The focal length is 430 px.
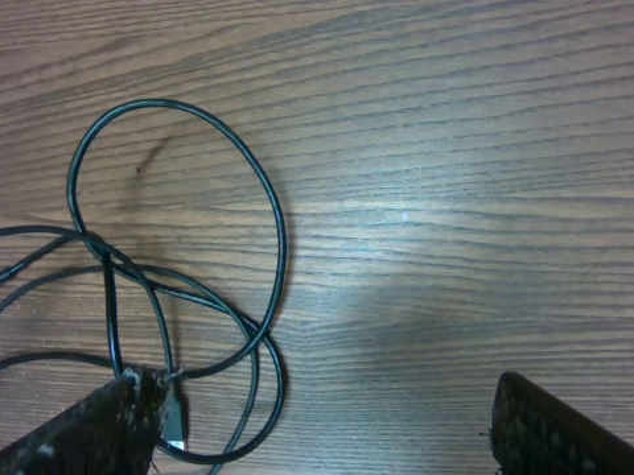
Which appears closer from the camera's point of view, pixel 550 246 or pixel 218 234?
pixel 550 246

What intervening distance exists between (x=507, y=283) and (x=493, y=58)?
132mm

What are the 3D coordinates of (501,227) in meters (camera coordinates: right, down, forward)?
(0.106, -0.006, 0.242)

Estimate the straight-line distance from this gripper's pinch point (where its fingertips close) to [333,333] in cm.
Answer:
16.5

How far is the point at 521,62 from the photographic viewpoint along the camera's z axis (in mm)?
244

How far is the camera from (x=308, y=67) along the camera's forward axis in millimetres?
269

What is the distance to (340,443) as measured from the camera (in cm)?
25.5

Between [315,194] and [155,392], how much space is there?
18.2 cm

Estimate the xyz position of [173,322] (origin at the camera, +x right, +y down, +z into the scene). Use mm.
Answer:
(-92, 55, 279)

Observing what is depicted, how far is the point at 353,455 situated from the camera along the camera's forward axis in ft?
0.829

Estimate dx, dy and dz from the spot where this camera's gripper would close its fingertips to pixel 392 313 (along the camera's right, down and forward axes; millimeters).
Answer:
(42, 10, 157)

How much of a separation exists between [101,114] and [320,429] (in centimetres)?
25.2

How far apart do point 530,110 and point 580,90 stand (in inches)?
1.16

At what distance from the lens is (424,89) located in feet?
0.835

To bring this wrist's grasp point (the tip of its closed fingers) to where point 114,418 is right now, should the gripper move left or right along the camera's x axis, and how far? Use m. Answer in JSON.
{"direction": "left", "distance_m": 0.040}

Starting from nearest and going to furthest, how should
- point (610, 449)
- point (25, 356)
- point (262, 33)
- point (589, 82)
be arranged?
point (610, 449) → point (589, 82) → point (262, 33) → point (25, 356)

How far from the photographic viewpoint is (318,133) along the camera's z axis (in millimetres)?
266

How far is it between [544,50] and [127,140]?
26.7cm

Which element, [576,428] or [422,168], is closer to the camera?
[576,428]

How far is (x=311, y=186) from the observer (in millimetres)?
265

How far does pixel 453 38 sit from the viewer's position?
0.828 feet

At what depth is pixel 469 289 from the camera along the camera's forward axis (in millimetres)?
244

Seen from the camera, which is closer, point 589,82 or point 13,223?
point 589,82

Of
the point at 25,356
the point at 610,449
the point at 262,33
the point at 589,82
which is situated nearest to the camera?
the point at 610,449

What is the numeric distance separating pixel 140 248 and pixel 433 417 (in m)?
0.211

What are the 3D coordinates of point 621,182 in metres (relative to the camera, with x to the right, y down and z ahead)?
(0.170, -0.031, 0.231)

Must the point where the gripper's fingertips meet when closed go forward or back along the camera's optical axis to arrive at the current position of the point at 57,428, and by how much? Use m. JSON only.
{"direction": "back", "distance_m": 0.028}
